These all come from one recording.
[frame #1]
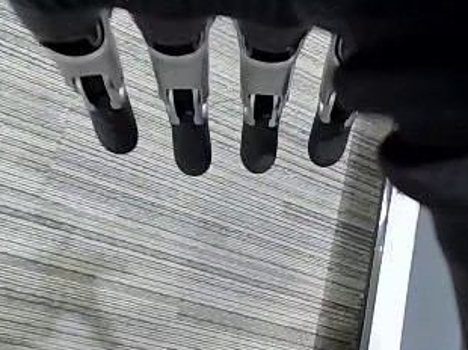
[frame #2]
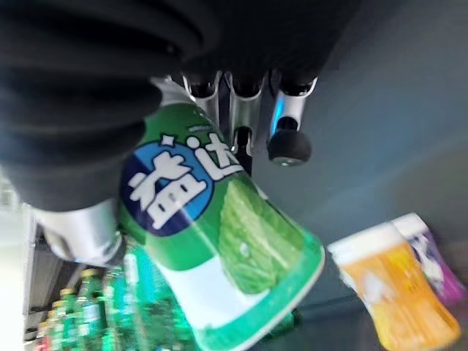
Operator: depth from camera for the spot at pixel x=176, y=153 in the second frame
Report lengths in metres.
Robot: ~0.082 m.
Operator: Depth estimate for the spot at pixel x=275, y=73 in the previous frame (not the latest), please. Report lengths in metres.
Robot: ~0.154 m.
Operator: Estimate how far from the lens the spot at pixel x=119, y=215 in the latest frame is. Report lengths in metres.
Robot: ~0.084 m.
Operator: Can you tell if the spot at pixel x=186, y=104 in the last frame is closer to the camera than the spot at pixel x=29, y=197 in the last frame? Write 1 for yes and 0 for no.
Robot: 0
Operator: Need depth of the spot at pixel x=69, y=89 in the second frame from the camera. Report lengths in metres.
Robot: ~0.045 m.
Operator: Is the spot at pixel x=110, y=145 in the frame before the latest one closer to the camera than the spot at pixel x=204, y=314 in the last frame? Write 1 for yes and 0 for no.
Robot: 0
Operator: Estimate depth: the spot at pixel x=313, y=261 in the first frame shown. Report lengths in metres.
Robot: ~0.606 m.
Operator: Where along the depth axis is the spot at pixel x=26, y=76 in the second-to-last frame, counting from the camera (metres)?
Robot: ~0.554 m.
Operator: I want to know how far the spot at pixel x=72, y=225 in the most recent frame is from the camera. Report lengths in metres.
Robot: ~0.070 m.
